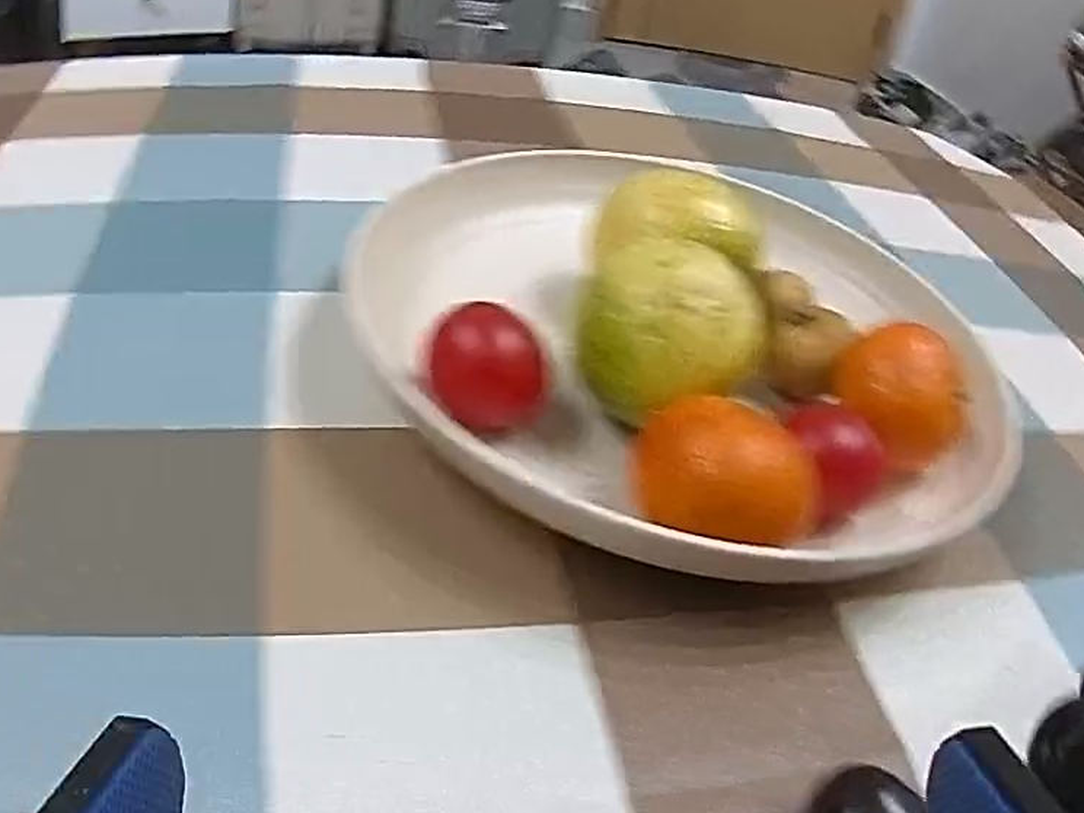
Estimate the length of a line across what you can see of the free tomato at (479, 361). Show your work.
True span ≈ 3.8 cm
Edge pixels: (440, 321), (535, 417)
Span in the image = √((535 − 440)² + (417 − 321)²) = 135 px
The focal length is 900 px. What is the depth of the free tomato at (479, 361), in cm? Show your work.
Depth = focal length × true span ÷ span in the image = 900 × 3.8 ÷ 135 = 25.3 cm
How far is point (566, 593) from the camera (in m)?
0.23
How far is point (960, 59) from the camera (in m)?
2.38
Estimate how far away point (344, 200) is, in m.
0.36
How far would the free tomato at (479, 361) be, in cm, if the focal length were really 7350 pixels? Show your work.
Depth = focal length × true span ÷ span in the image = 7350 × 3.8 ÷ 135 = 206.9 cm
